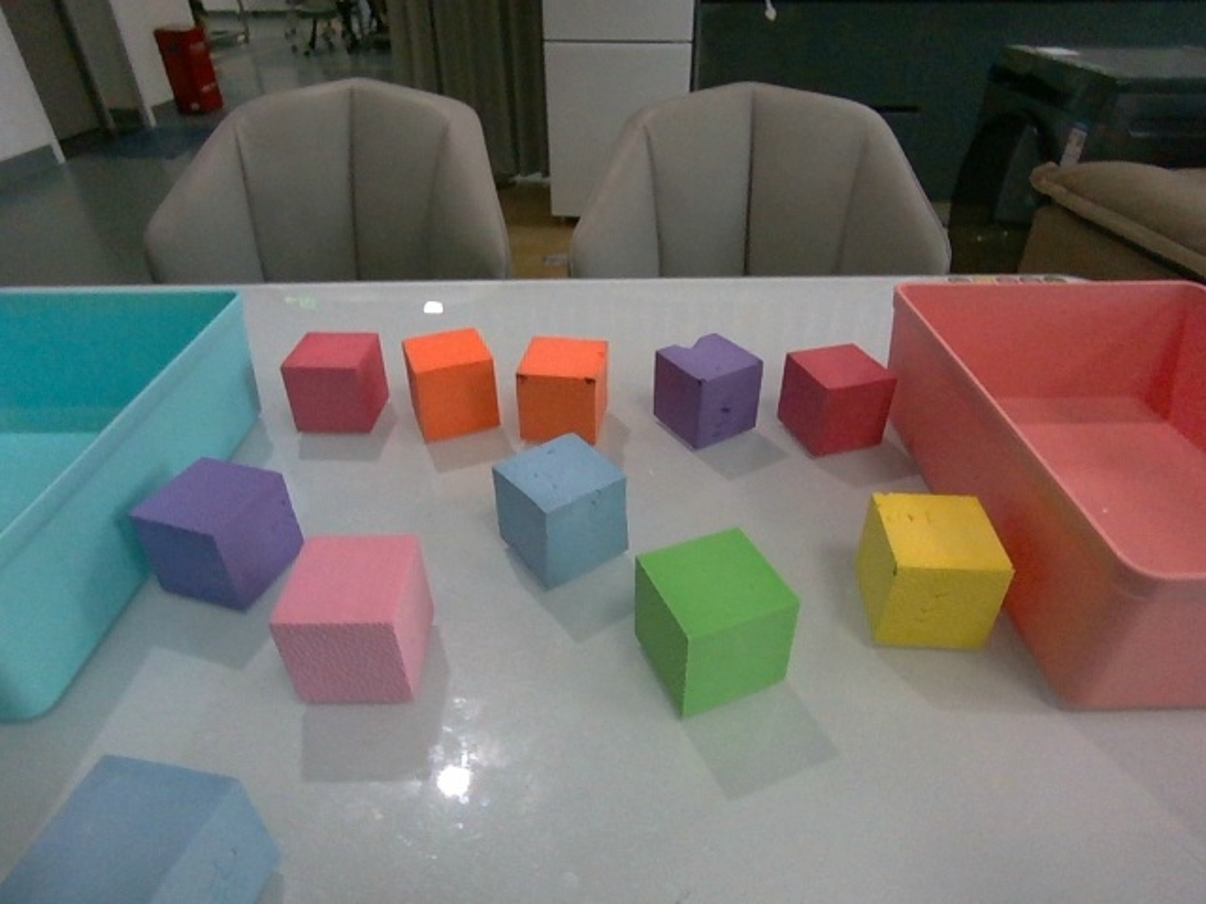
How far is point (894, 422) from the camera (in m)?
0.562
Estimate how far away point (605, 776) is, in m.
0.361
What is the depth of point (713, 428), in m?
0.566
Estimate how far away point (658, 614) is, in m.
0.371
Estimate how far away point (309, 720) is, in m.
0.379
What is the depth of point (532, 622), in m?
0.436
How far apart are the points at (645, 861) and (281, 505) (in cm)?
28.6
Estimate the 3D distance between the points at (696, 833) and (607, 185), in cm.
82.0
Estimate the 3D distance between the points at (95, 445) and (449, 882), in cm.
29.2
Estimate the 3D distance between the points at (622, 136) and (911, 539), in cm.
77.1
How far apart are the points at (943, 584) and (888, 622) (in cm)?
3.6
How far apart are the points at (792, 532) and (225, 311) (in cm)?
43.4
